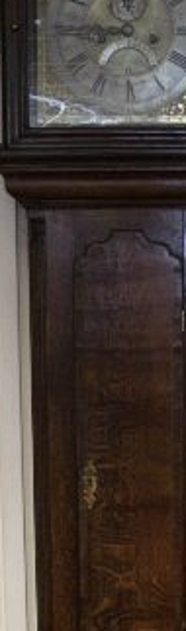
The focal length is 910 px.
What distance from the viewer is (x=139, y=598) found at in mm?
1468

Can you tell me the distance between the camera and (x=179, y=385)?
1.44 meters

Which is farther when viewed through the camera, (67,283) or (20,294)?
(20,294)

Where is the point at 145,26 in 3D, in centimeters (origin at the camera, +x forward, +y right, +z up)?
(141, 8, 44)

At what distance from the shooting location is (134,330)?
56.4 inches

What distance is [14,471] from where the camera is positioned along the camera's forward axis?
5.58 feet

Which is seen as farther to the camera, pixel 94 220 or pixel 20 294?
pixel 20 294

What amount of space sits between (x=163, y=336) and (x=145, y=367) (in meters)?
0.06

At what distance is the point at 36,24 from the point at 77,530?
79 cm

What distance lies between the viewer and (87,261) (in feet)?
4.70

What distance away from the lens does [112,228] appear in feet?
4.69

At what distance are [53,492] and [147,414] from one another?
20cm

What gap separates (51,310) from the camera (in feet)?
4.73

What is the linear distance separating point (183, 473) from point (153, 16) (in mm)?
709

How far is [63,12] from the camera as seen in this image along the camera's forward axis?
1407 millimetres

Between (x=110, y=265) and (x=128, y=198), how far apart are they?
0.11 m

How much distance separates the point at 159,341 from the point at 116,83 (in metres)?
0.40

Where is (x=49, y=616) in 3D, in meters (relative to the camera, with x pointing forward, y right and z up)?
(1.48, -0.07, -0.49)

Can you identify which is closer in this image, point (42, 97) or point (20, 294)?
point (42, 97)

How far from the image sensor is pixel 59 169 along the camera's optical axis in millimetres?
1385

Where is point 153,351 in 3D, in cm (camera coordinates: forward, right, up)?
(143, 10, -6)
